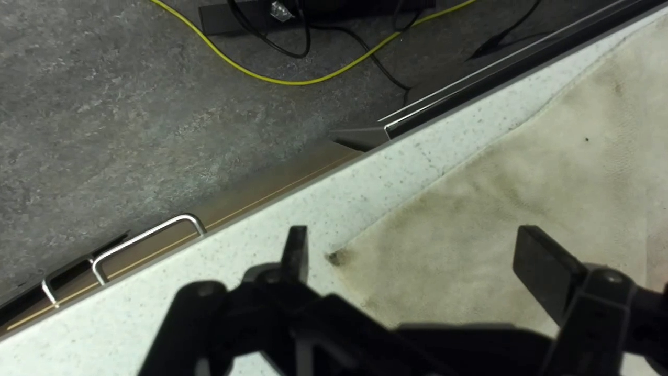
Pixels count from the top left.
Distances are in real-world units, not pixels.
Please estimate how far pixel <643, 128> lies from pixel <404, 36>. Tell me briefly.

My estimate is 94.8 centimeters.

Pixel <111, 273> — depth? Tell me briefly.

Close to 38.6 centimeters.

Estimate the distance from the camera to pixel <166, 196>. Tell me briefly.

Looks like 116.8 centimeters.

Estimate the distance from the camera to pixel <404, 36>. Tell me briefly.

It's 111.7 centimeters away.

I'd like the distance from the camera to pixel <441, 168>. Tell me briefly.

The depth is 25.4 centimeters.

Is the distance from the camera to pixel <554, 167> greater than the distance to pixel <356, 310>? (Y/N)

Y

